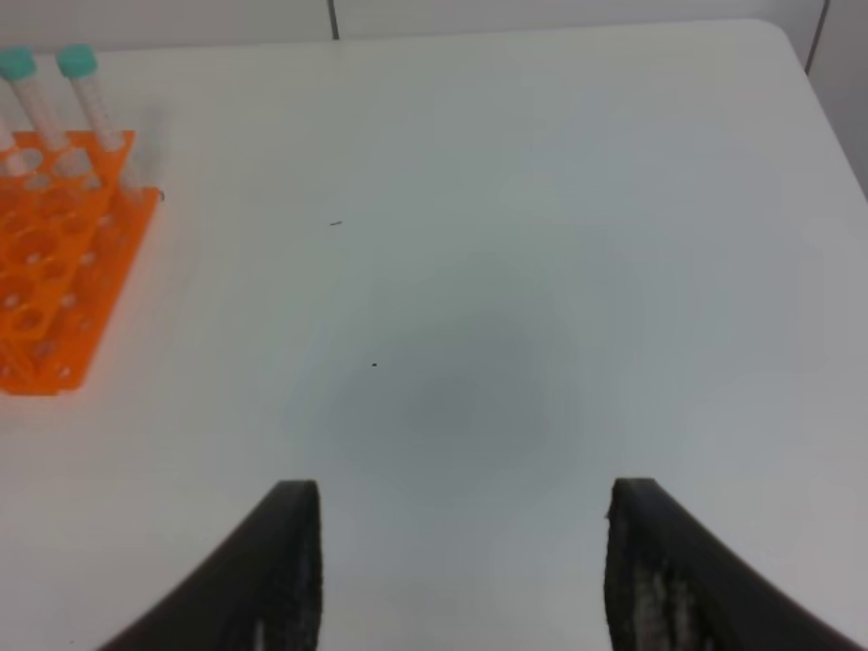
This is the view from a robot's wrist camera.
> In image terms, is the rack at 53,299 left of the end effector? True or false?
True
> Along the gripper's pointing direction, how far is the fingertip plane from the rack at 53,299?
12.4 inches
